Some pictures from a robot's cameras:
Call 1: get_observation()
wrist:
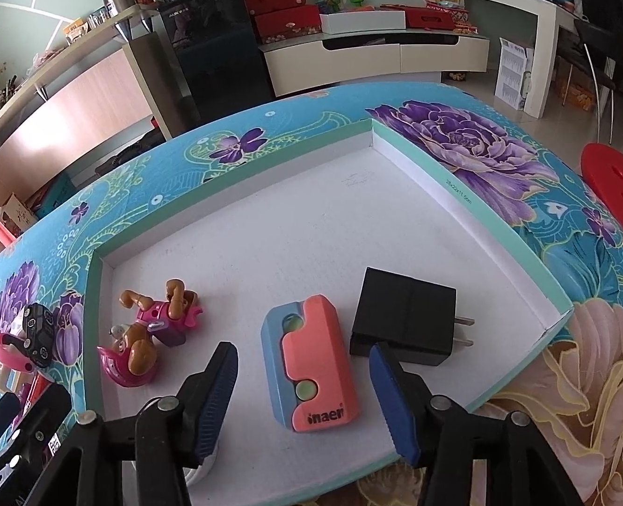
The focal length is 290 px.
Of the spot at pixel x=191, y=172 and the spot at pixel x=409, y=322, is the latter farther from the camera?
no
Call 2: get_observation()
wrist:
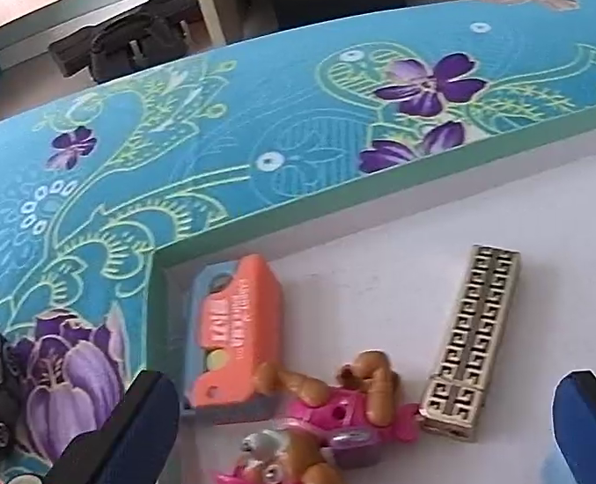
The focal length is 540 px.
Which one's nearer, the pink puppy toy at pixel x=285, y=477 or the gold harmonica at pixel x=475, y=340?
the pink puppy toy
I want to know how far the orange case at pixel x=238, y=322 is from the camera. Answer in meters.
0.216 metres
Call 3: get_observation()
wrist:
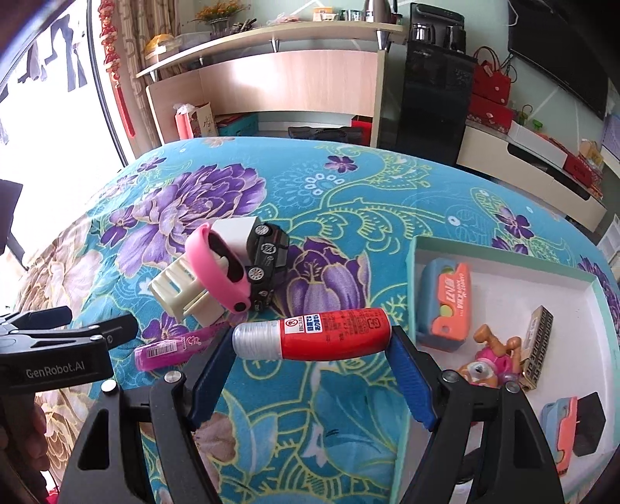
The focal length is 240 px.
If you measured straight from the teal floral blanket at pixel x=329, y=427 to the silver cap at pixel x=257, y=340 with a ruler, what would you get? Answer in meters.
0.071 metres
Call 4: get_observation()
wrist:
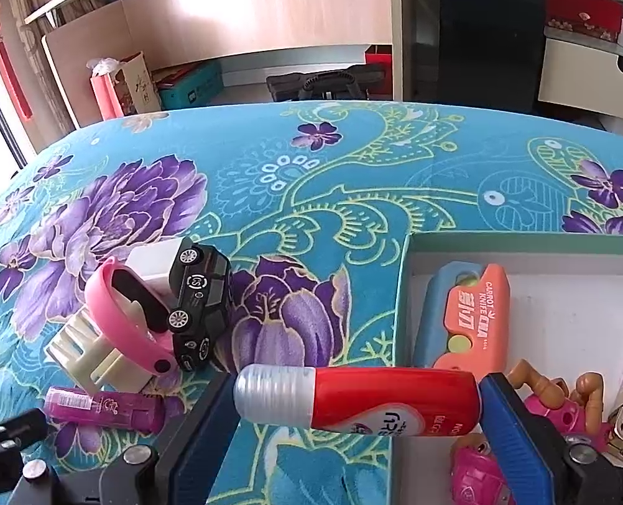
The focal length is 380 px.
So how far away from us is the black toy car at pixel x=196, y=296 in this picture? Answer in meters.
0.189 metres
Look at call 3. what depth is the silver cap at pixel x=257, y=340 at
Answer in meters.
0.105 metres
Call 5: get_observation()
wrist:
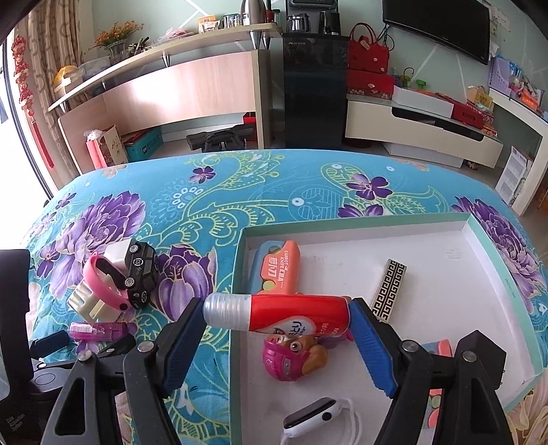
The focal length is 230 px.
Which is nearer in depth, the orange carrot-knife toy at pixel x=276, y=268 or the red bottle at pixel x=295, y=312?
the red bottle
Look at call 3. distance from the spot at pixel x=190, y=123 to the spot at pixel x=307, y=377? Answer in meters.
1.403 metres
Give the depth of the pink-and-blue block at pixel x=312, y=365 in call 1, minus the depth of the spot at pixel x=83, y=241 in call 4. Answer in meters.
-0.153 metres
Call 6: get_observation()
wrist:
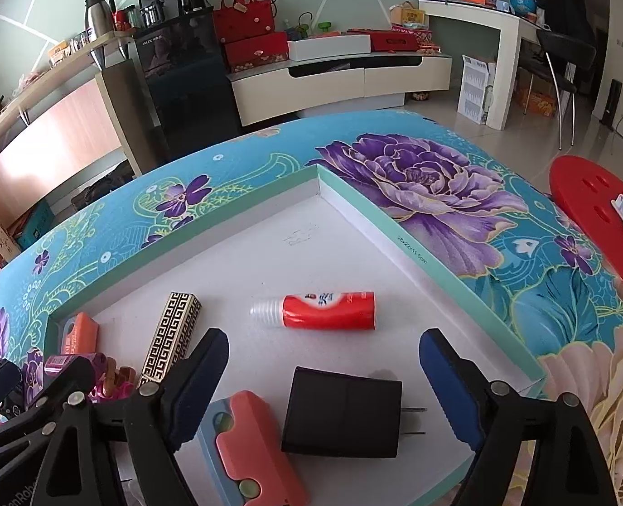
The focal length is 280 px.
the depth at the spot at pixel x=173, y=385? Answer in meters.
0.070 metres
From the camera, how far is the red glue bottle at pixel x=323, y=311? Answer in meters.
0.150 metres
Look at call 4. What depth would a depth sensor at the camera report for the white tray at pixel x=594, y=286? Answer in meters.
0.174 metres
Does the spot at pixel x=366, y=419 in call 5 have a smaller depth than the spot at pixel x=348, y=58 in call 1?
yes
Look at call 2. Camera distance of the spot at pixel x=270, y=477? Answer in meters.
0.160 metres
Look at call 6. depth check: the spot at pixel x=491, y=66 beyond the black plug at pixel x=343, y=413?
yes
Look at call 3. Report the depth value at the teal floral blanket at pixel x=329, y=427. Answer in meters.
0.117 metres
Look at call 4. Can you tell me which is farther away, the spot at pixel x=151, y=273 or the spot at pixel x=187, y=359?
the spot at pixel x=151, y=273
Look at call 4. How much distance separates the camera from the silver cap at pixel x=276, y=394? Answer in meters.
0.104 metres
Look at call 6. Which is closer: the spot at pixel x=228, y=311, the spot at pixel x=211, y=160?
the spot at pixel x=228, y=311
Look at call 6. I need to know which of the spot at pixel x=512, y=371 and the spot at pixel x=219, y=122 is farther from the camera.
the spot at pixel x=219, y=122
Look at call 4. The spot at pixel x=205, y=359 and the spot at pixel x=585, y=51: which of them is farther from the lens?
the spot at pixel x=585, y=51
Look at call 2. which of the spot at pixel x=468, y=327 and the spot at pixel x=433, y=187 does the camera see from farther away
the spot at pixel x=433, y=187
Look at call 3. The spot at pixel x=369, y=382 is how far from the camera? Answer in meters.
0.134 metres
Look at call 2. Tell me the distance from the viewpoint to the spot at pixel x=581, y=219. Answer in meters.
0.227 metres
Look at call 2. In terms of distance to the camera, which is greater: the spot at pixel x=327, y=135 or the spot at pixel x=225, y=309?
the spot at pixel x=327, y=135
